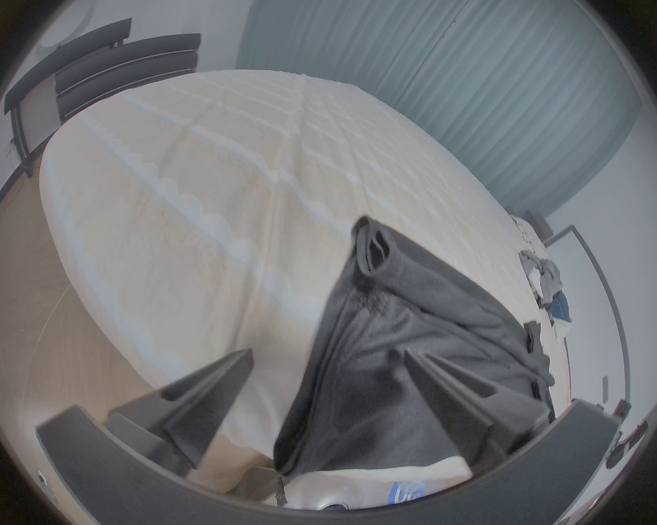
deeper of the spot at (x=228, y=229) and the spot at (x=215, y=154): The spot at (x=215, y=154).
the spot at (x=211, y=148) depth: 13.5 centimeters.
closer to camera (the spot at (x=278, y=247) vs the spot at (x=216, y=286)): The spot at (x=216, y=286).
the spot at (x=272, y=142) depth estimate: 17.1 centimeters.
